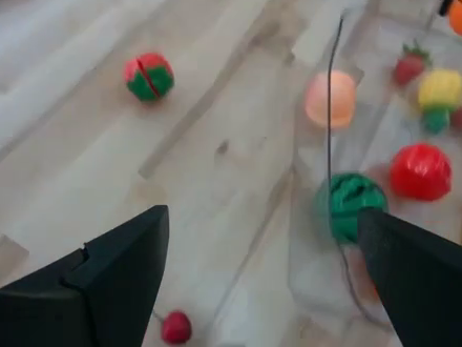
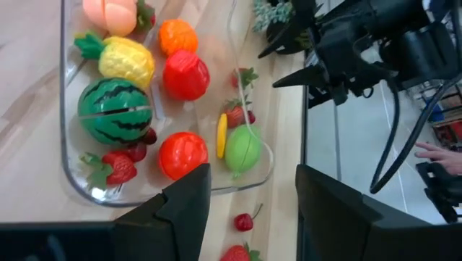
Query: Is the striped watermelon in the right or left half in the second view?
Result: left
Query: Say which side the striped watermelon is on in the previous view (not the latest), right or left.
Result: left
